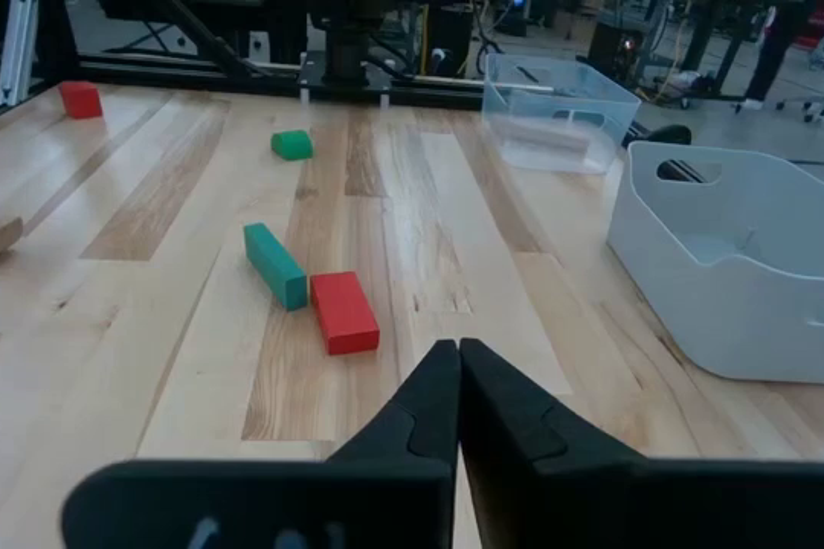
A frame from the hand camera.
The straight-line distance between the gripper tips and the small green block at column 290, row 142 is 441 mm.
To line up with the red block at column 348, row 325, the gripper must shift left.
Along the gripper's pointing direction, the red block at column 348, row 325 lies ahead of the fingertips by 161 mm.
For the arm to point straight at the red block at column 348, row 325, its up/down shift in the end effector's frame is 71 mm down.
